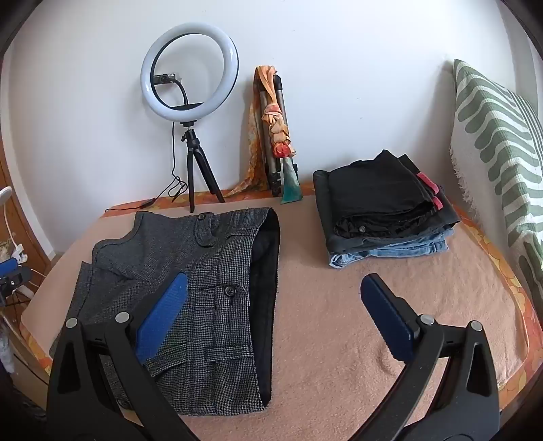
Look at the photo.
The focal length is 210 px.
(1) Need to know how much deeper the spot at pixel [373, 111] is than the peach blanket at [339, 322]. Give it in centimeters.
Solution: 23.7cm
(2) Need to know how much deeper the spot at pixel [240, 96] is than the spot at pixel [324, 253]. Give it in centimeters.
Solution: 13.1cm
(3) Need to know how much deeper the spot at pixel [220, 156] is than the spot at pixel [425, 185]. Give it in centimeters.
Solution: 28.9cm
